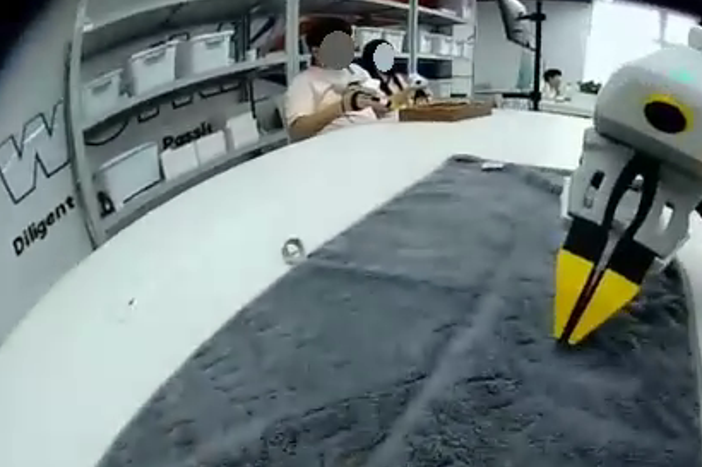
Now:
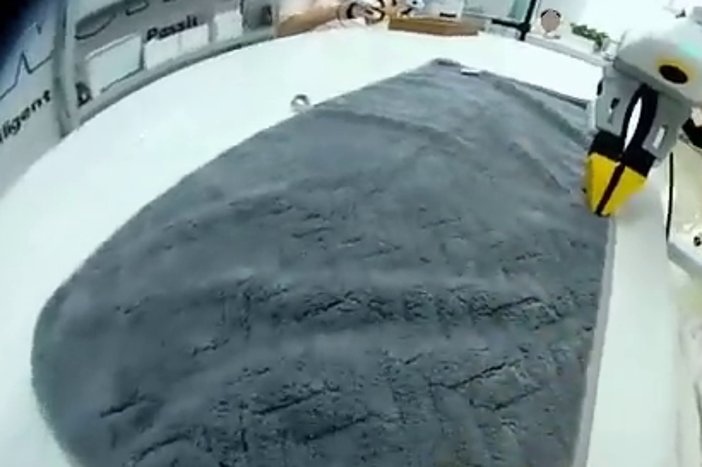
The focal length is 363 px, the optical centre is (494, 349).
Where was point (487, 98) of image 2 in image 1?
[518, 204]
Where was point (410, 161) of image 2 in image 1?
[433, 354]
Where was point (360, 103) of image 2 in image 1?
[363, 245]
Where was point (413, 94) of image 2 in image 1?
[428, 217]
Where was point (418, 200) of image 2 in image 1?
[453, 444]
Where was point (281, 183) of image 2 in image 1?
[264, 418]
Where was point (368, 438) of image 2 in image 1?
out of view
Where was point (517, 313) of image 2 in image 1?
out of view
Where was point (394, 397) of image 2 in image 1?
out of view
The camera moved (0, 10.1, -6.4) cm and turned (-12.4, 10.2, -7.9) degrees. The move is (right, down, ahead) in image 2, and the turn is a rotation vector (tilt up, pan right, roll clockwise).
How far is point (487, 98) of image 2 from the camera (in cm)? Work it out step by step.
In image 1: (518, 204)
Lens distortion: too large to triangulate
Depth by eye ≈ 40.2 cm
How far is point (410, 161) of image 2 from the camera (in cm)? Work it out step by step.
In image 1: (433, 354)
Lens distortion: too large to triangulate
Depth by eye ≈ 25.0 cm
